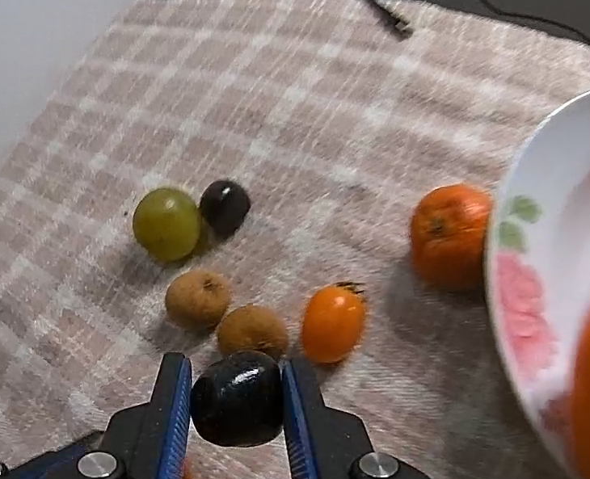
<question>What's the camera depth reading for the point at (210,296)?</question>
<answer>about 0.204 m</answer>
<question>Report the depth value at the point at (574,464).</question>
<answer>about 0.120 m</answer>
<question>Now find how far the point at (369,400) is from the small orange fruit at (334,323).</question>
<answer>about 0.033 m</answer>
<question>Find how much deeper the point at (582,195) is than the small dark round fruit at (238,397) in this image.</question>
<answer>about 0.063 m</answer>
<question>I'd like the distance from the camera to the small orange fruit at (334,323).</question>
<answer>about 0.180 m</answer>
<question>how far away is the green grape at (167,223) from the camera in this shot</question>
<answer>about 0.220 m</answer>
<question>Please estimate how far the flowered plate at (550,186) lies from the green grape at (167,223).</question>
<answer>about 0.164 m</answer>
